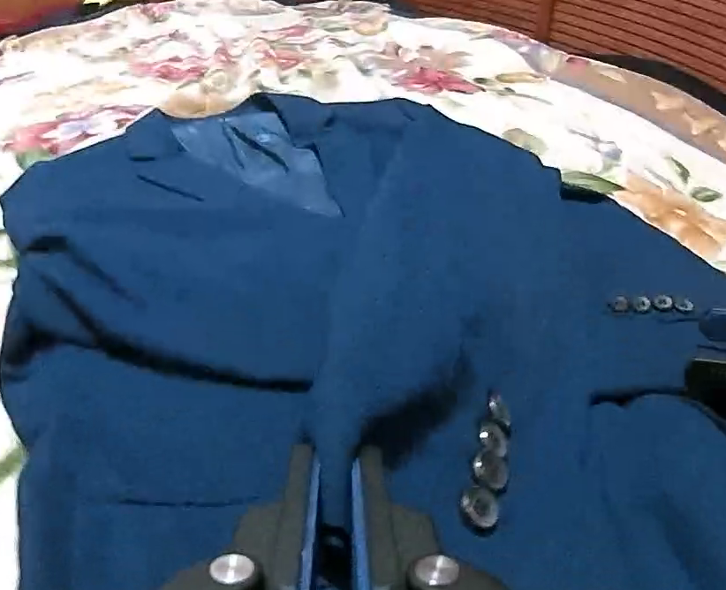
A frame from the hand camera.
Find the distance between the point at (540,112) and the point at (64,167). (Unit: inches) 23.4 inches or so.
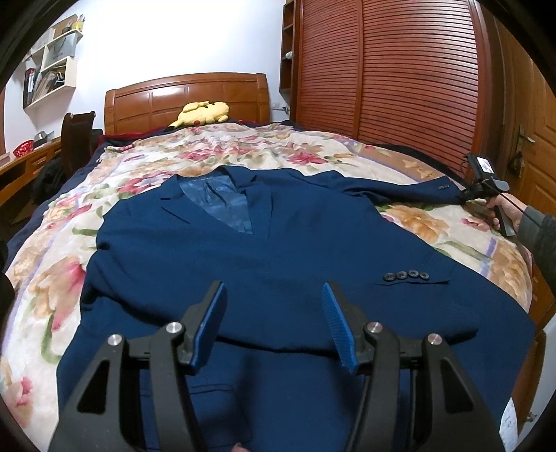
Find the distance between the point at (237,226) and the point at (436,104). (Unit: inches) 36.6 inches or so.
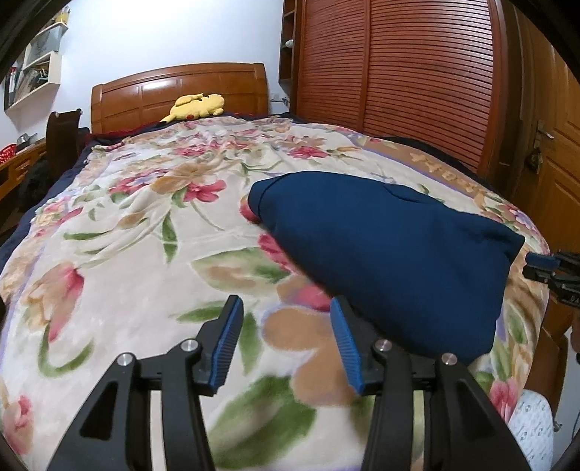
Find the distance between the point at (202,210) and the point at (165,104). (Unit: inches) 61.5 inches or so.
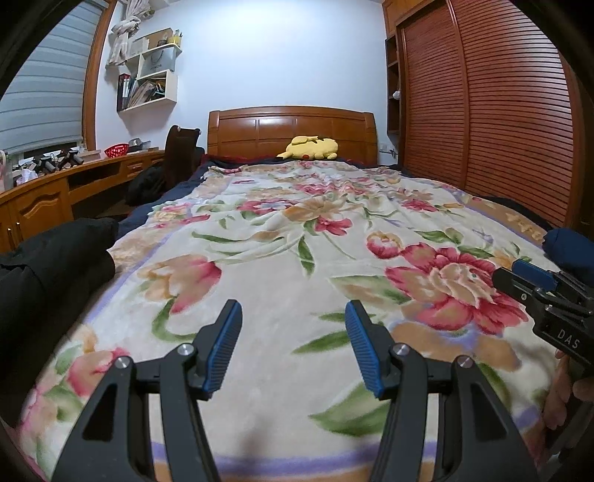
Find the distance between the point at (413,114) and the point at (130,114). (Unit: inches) 97.2 inches or so.
